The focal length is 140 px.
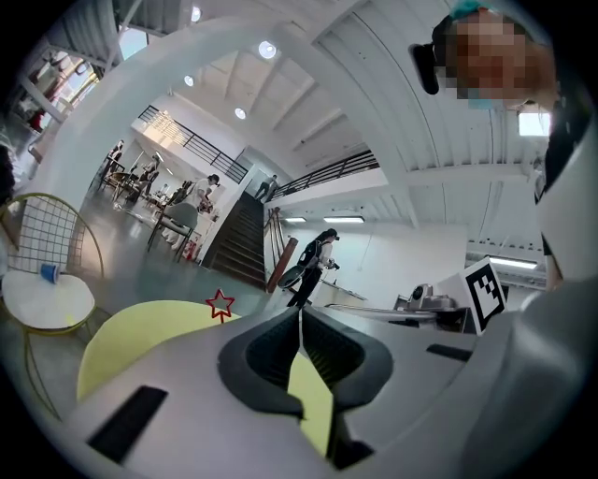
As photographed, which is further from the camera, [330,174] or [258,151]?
[258,151]

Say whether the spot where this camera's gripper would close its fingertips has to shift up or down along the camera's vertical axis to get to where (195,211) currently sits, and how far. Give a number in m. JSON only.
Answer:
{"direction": "up", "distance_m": 0.398}

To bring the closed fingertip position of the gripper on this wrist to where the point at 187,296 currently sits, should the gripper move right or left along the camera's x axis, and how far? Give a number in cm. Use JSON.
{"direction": "left", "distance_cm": 110.4}

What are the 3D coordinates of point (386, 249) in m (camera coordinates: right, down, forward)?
(1.794, 0.214, 2.620)

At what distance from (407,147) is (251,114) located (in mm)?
7198

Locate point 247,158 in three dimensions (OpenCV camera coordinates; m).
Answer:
(-2.812, -4.374, 6.814)

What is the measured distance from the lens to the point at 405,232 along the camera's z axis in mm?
2458

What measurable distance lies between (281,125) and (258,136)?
1211mm

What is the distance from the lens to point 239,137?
17.823 feet

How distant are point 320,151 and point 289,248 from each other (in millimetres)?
5481

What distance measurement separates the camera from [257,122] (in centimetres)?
551.3

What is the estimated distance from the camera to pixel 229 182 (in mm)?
5379

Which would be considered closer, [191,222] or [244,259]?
[191,222]

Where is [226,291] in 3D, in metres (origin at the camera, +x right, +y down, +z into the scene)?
(-1.014, 0.738, 1.787)

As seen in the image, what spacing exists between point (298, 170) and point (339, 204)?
4789mm

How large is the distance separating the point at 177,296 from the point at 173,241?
1508 millimetres

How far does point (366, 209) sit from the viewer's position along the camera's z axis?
2949 mm

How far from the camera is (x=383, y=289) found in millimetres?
2284

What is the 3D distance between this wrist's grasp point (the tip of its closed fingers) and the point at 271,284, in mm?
2825

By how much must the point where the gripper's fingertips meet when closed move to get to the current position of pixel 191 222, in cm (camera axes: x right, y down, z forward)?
(-139.3, -26.9, 144.0)

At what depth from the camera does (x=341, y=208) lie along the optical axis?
3.411 meters

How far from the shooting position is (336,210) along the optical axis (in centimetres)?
362.5

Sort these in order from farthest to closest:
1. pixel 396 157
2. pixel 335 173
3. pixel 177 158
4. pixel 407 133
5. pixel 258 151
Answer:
pixel 258 151 → pixel 177 158 → pixel 335 173 → pixel 396 157 → pixel 407 133

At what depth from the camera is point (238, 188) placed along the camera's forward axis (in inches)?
95.45

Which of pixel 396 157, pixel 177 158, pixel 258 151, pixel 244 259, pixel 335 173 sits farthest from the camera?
pixel 258 151

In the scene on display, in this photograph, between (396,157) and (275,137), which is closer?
(396,157)

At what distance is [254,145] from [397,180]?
6.477m
